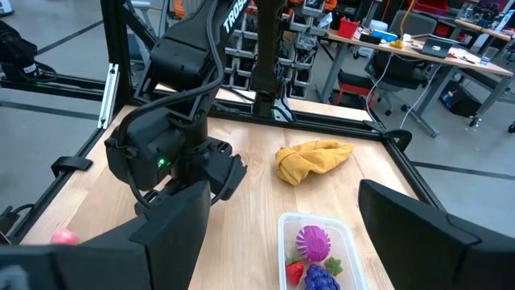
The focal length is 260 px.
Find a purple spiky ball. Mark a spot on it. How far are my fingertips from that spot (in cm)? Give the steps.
Where the fingertips would meet: pixel (283, 191), depth ≈ 10.9 cm
Purple spiky ball: pixel (313, 240), depth ≈ 40.3 cm
Forward = object depth - fingertip depth = 40.3 - 10.9 = 29.4 cm
Right of the fingertips ≈ 7.5 cm
Down from the fingertips ≈ 12.7 cm
Total distance = sqrt(forward^2 + right^2 + down^2) = sqrt(29.4^2 + 7.5^2 + 12.7^2) = 32.9 cm
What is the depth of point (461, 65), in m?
2.239
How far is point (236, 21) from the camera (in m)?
0.337
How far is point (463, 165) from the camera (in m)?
2.370
